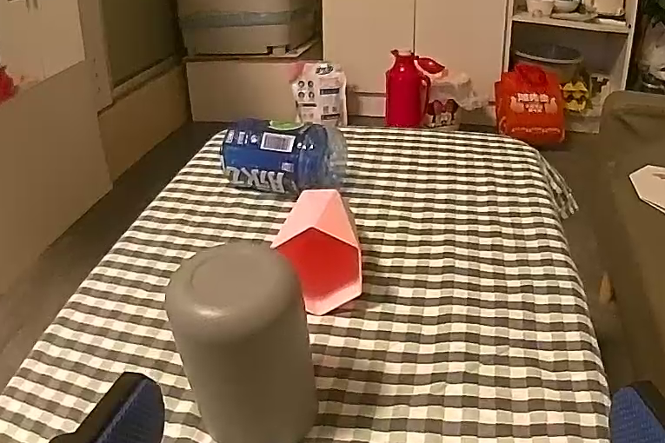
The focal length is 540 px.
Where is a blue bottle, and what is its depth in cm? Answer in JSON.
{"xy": [270, 156], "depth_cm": 48.6}
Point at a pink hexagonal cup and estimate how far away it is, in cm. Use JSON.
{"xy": [319, 242], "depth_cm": 35.2}
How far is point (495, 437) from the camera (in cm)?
28.4
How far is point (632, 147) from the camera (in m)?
1.057
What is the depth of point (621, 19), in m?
1.871
